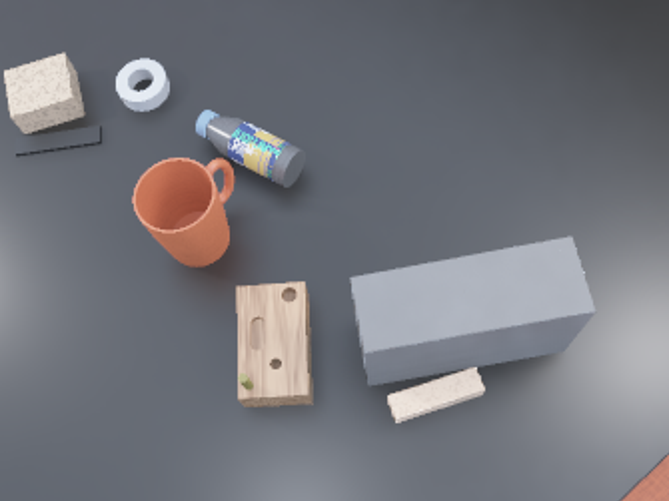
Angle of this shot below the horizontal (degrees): 65°
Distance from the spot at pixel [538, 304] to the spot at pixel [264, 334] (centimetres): 26cm
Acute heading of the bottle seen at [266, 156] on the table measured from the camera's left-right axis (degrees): 32°
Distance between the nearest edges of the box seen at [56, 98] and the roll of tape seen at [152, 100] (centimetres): 5cm
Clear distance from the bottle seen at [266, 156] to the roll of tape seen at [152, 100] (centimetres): 7cm
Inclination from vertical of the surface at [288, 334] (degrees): 90°
